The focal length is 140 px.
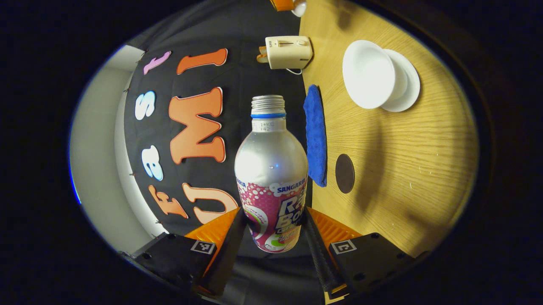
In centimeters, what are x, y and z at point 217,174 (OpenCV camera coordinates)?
(-24.0, 10.1, 56.7)

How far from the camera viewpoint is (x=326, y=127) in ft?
1.008

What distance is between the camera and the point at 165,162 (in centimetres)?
57.2

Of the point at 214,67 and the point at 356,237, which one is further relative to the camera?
the point at 214,67

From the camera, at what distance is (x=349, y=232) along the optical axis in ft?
0.239

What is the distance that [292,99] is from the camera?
537mm

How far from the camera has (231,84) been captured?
1.719 feet

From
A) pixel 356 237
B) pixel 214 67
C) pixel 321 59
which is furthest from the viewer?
pixel 214 67

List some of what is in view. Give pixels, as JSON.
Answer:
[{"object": "coaster", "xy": [345, 173]}, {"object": "silver water bottle", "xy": [271, 178]}, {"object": "white teacup", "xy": [368, 74]}]

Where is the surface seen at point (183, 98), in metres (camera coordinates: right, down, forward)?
(-0.443, -0.322, 0.522)

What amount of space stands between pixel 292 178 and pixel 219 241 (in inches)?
2.85

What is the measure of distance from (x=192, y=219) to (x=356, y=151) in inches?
34.97

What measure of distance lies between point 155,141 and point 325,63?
85.8 cm

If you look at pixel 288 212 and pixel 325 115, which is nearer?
pixel 288 212

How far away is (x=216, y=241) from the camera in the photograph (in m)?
0.069

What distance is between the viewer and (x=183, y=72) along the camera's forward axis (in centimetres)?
49.5

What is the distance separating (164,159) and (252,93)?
0.595m

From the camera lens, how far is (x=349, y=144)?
19.8 centimetres
